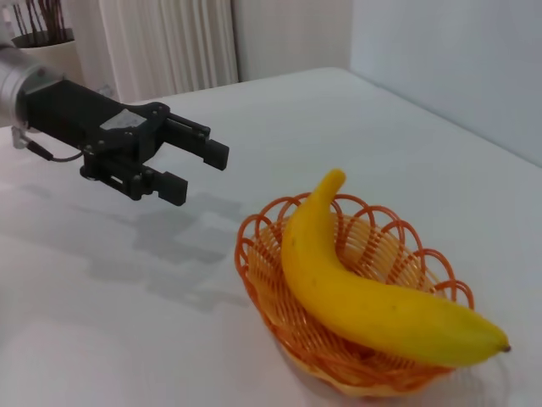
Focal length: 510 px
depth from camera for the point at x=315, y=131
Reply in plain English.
The point at x=315, y=131 sits about 61.0 cm away.
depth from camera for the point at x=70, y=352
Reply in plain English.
The point at x=70, y=352 sits about 33.2 cm away.
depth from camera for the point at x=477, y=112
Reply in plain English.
The point at x=477, y=112 sits about 56.3 cm away.
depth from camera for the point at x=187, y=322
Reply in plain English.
The point at x=187, y=322 sits about 34.8 cm away.
